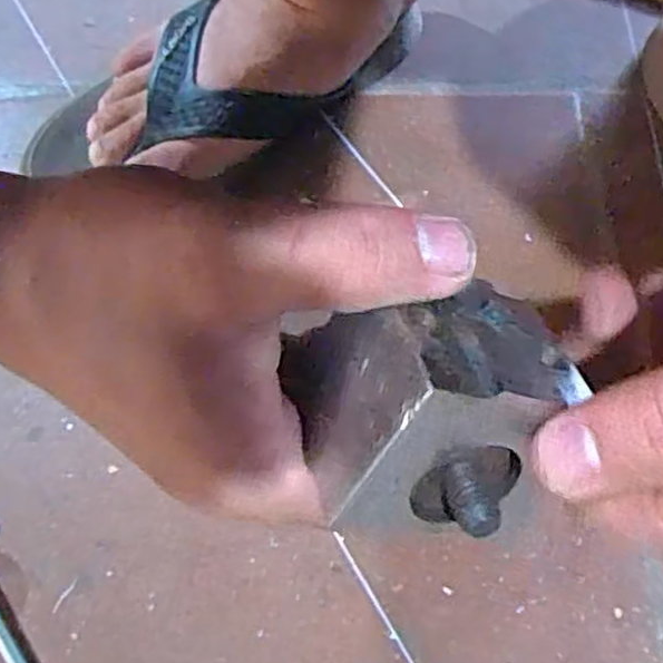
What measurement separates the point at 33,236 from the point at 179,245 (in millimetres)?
37

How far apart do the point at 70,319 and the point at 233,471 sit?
2.11 inches

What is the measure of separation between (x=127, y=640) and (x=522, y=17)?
18.31 inches

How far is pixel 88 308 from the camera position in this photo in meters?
0.19

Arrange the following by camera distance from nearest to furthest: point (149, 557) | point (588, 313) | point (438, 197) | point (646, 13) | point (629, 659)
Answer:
point (588, 313) < point (629, 659) < point (149, 557) < point (438, 197) < point (646, 13)

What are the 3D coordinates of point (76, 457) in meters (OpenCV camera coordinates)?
(-0.125, 0.062, 0.409)

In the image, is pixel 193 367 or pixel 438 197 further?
pixel 438 197

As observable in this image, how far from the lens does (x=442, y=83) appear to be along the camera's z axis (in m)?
0.52

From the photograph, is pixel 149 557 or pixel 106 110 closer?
pixel 149 557

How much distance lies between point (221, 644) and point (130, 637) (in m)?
0.04

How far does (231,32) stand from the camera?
458mm

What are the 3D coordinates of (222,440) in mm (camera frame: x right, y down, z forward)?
(-26, 27, 200)

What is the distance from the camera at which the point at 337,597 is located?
36.2 centimetres

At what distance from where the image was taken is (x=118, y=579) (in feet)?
1.24

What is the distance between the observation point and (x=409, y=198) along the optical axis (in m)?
0.47

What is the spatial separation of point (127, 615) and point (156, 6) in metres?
0.43

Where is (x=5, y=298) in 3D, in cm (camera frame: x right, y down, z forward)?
(-7.8, -0.8, 19.8)

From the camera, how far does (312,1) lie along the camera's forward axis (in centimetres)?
42.8

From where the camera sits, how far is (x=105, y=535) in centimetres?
38.8

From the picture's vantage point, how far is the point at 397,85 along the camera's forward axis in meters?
0.52

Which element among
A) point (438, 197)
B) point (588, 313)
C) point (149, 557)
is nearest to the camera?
point (588, 313)

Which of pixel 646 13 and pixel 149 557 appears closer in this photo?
pixel 149 557

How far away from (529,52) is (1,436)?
0.41 metres
